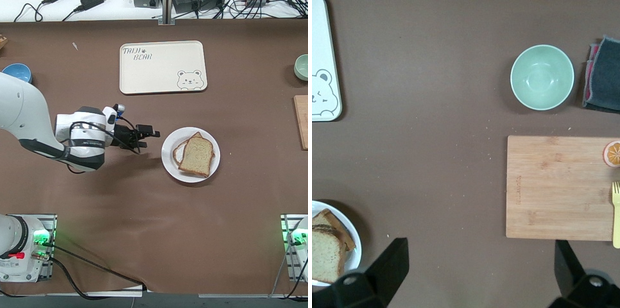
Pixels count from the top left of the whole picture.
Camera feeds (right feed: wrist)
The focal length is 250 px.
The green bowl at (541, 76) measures 0.120 m across.
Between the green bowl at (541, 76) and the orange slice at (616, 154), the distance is 0.226 m.
